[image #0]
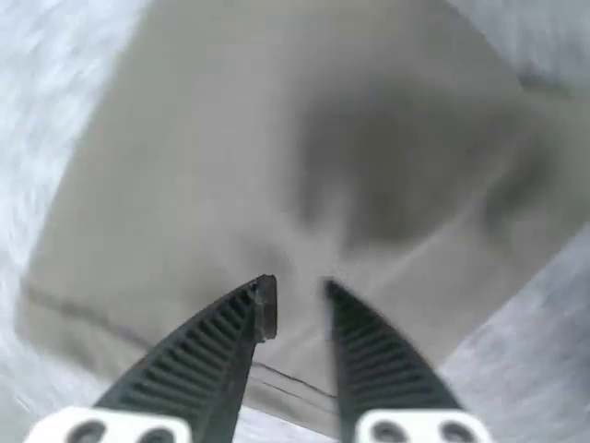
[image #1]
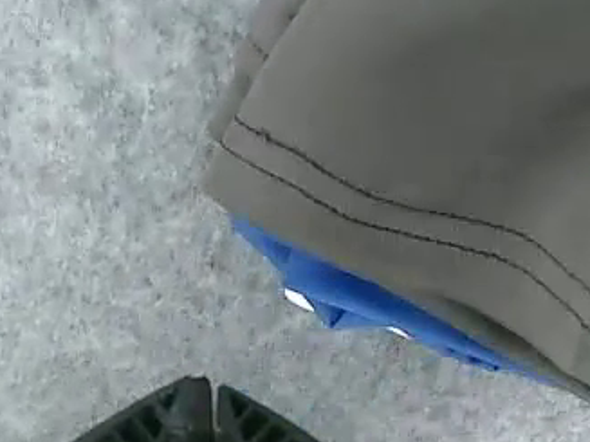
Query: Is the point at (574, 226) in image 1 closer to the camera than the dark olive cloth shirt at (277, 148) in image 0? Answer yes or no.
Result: no
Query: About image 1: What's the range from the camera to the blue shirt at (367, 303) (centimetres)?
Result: 20.6 centimeters
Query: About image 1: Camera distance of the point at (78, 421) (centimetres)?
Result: 24.8 centimeters
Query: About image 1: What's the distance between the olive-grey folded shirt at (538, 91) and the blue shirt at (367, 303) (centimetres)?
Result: 6.5 centimeters
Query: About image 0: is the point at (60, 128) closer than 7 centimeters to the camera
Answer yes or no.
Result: no
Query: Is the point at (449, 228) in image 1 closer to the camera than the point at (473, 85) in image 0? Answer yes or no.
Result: no
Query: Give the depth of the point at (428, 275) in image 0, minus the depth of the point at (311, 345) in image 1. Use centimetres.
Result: -8.0 centimeters
